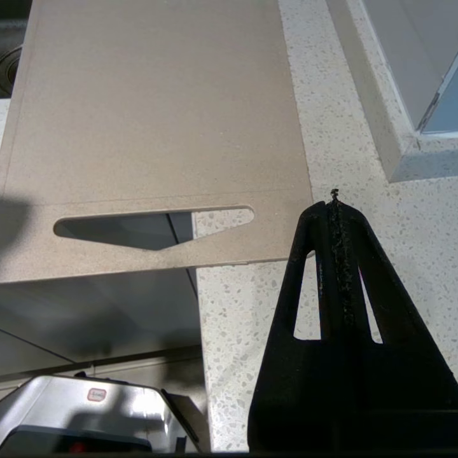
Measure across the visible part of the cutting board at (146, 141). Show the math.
Real span ≈ 25.3 cm
Endpoints: (3, 141), (301, 141)
Span in the image = 301 - 3 = 298 px
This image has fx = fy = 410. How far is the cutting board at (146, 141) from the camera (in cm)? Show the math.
Distance = focal length × real span / span in the image = 410 × 25.3 / 298 = 34.8 cm
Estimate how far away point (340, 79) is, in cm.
41.1
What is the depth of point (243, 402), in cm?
27.1
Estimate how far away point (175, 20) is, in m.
0.418
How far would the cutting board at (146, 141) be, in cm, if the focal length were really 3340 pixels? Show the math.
Distance = focal length × real span / span in the image = 3340 × 25.3 / 298 = 283.6 cm
